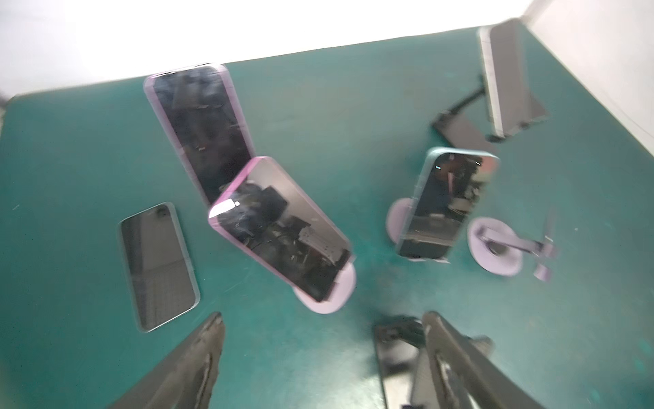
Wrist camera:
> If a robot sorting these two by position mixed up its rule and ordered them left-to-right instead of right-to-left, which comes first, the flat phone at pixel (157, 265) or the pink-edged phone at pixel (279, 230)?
the flat phone
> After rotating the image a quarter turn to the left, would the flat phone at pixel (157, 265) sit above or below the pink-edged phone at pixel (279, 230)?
below
